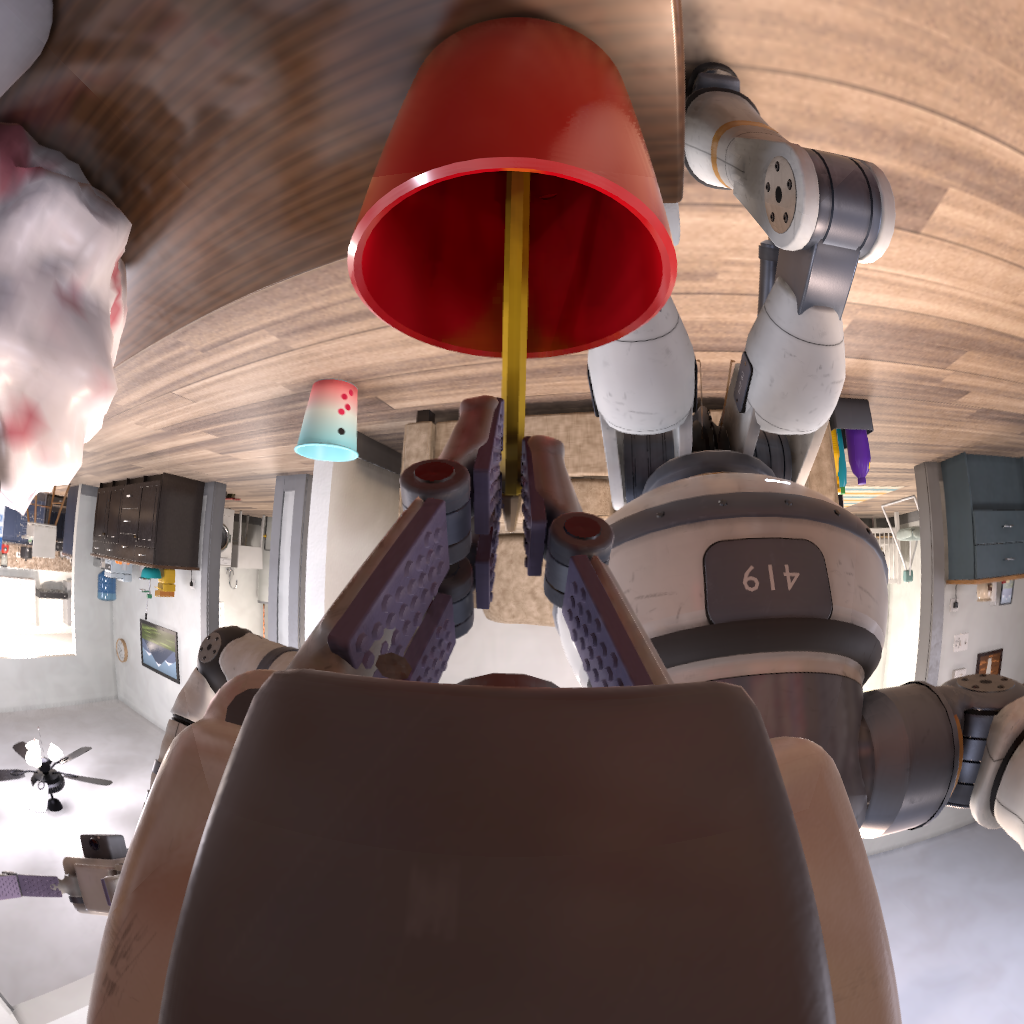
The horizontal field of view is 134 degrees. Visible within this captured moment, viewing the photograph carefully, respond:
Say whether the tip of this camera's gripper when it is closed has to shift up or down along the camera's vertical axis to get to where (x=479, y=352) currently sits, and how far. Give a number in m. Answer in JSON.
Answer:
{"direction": "up", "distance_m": 0.051}

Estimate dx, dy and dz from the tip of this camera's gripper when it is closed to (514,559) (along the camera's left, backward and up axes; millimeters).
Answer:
(-13, -2028, -243)

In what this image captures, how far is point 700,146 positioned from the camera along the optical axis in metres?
0.372

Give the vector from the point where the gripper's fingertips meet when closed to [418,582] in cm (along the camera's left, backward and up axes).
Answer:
(1.7, 5.6, -2.1)

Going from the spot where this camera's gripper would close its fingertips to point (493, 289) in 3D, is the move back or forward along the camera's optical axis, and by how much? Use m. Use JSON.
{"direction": "forward", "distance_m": 0.027}

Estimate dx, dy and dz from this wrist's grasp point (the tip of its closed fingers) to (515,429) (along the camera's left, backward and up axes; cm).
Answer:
(-0.1, -1.0, 1.9)

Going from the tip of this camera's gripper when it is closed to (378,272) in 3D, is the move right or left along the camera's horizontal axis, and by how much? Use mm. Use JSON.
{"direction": "left", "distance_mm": 42}

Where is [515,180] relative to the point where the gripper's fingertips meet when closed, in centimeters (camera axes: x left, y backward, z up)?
(-0.1, 1.4, 10.3)

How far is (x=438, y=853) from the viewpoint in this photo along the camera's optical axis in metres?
0.015

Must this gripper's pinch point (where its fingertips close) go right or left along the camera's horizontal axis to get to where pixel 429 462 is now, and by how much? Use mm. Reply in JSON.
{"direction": "left", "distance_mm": 18}

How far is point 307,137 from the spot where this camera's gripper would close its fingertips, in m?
0.193

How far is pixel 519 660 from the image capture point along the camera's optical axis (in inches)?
98.90

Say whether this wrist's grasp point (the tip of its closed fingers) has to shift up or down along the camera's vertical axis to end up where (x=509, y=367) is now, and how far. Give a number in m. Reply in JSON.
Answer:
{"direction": "up", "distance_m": 0.039}

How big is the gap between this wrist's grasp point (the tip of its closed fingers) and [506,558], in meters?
2.056

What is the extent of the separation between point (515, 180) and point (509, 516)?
11.8 cm

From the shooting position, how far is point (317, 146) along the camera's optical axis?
0.472 feet

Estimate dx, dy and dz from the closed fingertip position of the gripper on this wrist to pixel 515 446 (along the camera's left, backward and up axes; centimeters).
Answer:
(-0.1, -1.2, 1.3)

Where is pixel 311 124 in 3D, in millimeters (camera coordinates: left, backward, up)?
(91, -130, 177)
